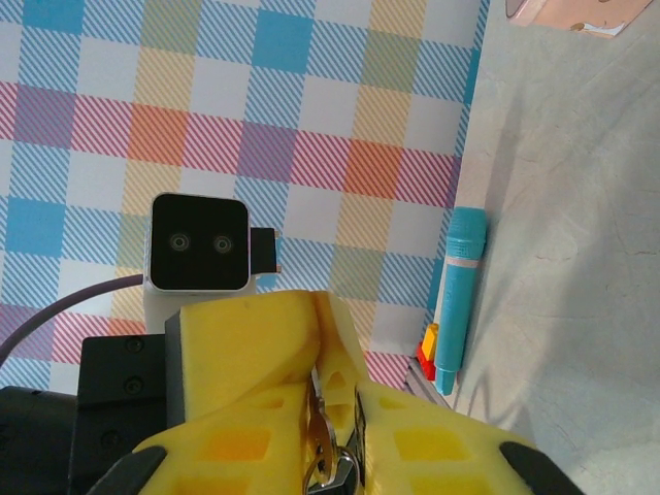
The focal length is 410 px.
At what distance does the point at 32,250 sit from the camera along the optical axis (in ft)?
2.124

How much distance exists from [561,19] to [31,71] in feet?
2.344

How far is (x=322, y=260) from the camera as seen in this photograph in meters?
0.671

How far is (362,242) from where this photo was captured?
0.673 m

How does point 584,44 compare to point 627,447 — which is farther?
point 584,44

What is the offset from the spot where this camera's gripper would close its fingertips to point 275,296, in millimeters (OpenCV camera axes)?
(-13, -24, 1)

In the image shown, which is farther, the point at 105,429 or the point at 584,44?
the point at 584,44

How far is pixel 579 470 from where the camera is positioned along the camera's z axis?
0.291 m

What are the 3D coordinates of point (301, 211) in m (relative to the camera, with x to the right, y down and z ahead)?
(-0.038, -0.060, 0.662)

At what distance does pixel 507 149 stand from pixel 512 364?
0.784ft

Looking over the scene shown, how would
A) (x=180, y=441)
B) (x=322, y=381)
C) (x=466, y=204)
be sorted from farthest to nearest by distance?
(x=466, y=204) → (x=322, y=381) → (x=180, y=441)

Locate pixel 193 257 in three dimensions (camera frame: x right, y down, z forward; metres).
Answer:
(-0.056, 0.004, 0.171)

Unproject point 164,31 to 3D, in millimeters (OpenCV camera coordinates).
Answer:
(-249, -337, 623)

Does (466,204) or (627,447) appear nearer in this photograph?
(627,447)

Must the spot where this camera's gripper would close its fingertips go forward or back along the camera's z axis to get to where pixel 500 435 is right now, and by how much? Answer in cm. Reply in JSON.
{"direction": "back", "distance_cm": 2.7}

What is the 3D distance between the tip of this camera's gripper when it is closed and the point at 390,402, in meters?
0.019

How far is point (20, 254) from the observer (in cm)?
64.8

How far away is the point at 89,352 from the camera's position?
0.137 meters

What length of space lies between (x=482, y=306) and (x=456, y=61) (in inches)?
16.39

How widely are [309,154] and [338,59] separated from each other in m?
0.157

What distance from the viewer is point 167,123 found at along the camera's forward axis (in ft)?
2.090

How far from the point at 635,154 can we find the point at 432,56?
447mm

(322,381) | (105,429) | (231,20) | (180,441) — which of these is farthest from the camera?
(231,20)

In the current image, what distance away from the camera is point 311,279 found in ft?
2.210

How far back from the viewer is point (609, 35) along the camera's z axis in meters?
0.316

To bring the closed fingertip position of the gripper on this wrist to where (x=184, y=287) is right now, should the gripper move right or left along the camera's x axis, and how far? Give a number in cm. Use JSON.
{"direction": "left", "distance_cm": 6.0}

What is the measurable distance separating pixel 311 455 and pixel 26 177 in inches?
28.77
